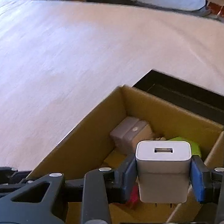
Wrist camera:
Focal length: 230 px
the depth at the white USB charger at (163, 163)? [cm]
Roughly 11.8 cm.
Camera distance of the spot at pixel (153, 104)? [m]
It's about 0.290 m away.
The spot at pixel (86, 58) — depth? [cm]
I'd say 55.2 cm.
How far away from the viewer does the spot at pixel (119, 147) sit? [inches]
I'd estimate 13.2 in.
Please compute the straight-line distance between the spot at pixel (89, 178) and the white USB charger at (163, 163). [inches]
Looks like 1.8 in.
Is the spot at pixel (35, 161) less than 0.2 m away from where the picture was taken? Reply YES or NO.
NO
